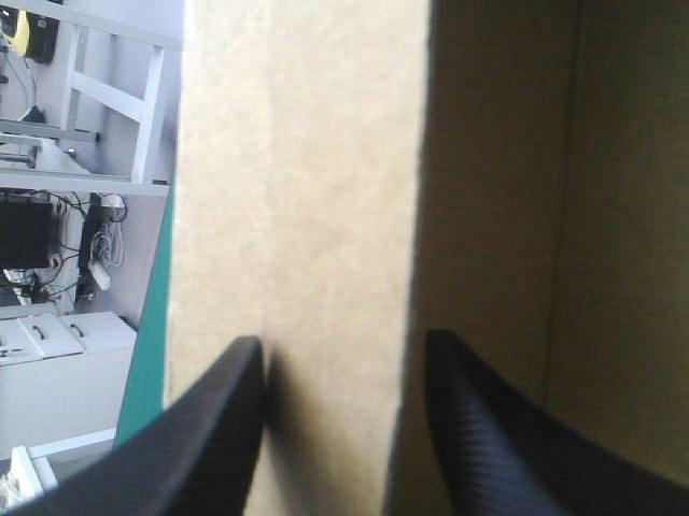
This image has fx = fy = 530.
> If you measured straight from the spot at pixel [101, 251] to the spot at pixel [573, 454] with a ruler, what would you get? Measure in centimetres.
approximately 339.7 cm
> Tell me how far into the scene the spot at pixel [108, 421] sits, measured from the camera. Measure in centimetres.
approximately 265.4 cm
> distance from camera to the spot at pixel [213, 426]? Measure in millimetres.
approximately 81 mm
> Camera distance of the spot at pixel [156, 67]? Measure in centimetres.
approximately 250.1 cm
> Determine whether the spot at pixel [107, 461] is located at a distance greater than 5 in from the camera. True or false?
false
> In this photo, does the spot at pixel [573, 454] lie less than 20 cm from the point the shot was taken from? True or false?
true
